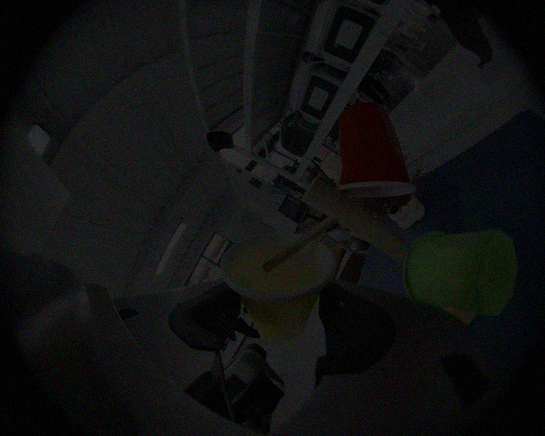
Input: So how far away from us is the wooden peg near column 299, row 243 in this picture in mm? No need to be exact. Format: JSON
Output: {"estimate_mm": 95}
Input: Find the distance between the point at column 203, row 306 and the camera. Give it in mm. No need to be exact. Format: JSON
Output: {"estimate_mm": 49}
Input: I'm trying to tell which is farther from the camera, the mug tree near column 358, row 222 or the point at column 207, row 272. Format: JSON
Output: {"estimate": "point at column 207, row 272"}
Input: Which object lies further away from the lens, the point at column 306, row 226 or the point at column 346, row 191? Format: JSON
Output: {"estimate": "point at column 306, row 226"}
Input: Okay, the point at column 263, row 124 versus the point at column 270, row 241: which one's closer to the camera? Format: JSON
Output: {"estimate": "point at column 270, row 241"}
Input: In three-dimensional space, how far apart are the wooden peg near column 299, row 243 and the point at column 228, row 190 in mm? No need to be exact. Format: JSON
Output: {"estimate_mm": 4082}
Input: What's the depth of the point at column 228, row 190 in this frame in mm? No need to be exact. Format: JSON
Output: {"estimate_mm": 3765}
